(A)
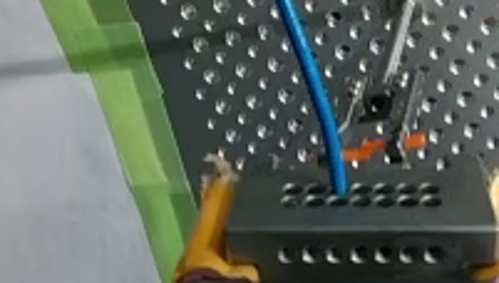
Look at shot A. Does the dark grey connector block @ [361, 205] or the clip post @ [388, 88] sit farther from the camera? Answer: the clip post
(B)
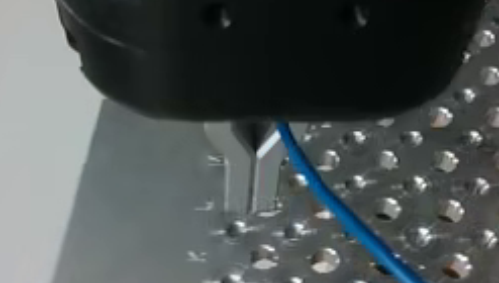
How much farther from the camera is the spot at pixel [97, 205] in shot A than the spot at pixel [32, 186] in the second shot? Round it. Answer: 28 cm
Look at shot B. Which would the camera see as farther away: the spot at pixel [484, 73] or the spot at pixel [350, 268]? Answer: the spot at pixel [484, 73]
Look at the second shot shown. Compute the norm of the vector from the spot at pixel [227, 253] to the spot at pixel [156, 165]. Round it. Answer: 5 cm
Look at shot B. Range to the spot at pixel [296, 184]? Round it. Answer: 22 cm
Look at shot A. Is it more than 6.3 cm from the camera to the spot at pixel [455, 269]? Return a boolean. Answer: true
